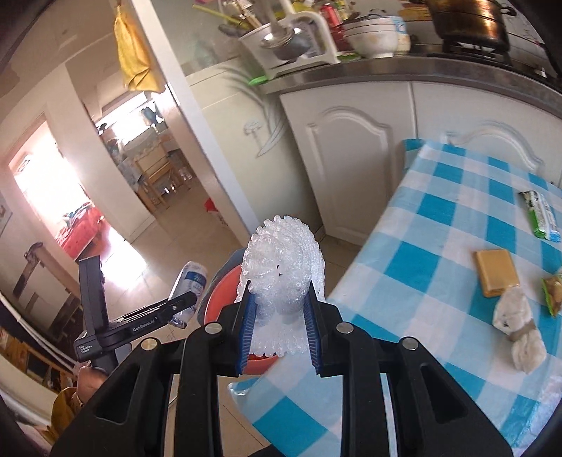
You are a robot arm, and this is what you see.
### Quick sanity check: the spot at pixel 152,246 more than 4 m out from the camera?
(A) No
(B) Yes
(A) No

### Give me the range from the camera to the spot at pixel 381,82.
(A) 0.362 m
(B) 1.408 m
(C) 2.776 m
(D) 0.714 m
(A) 0.362 m

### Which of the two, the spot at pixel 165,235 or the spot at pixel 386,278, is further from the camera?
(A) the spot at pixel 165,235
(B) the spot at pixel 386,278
(A) the spot at pixel 165,235

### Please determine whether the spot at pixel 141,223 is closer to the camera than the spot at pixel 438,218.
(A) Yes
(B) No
(B) No

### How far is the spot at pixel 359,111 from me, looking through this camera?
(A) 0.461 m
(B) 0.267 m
(A) 0.461 m

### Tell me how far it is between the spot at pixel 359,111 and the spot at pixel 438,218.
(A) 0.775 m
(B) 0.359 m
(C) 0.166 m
(B) 0.359 m

